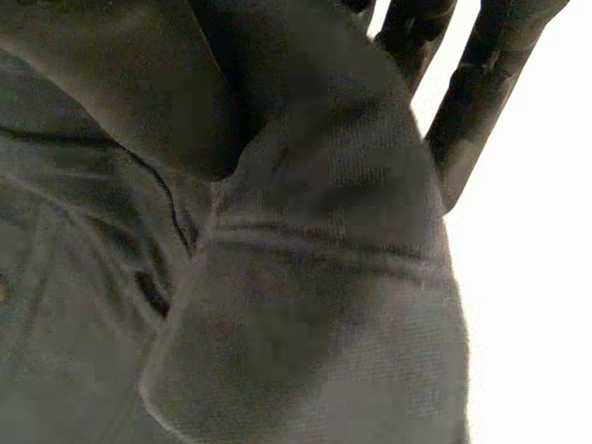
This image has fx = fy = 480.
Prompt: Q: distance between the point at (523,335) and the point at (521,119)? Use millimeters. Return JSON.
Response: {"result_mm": 246}

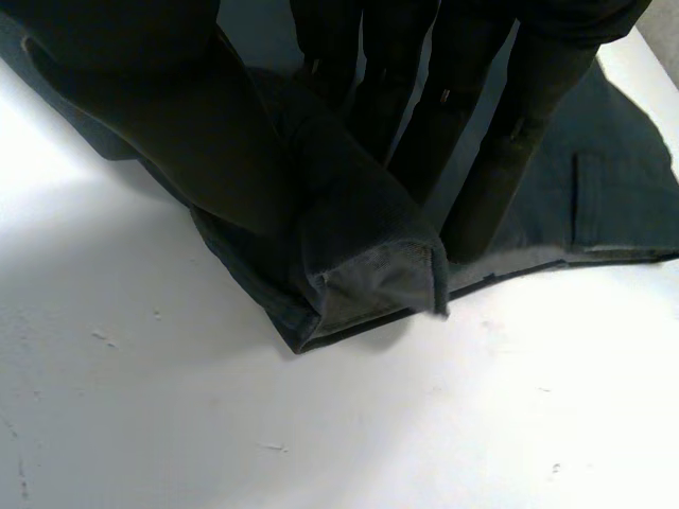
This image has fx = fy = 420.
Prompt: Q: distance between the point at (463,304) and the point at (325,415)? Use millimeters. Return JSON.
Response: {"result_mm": 89}

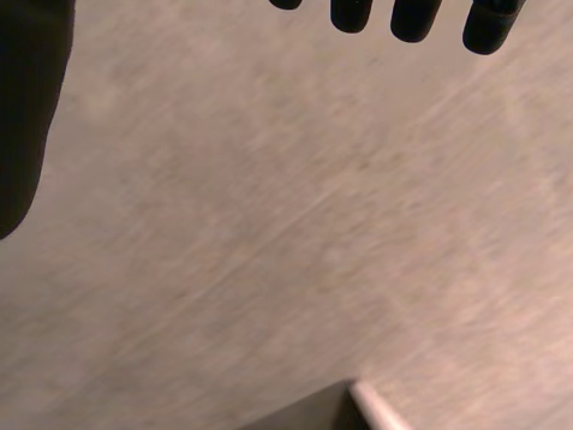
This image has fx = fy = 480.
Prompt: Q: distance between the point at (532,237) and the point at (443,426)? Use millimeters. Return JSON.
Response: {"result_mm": 599}

